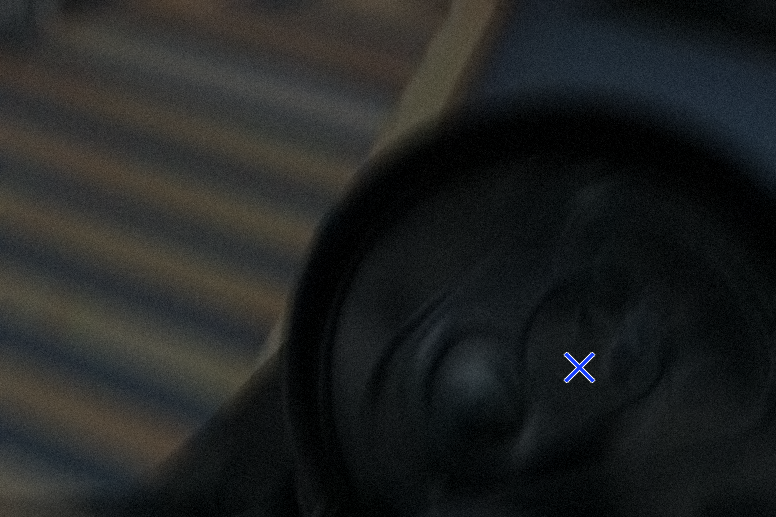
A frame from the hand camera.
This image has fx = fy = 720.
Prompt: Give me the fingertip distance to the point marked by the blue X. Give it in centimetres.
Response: 3.8 cm

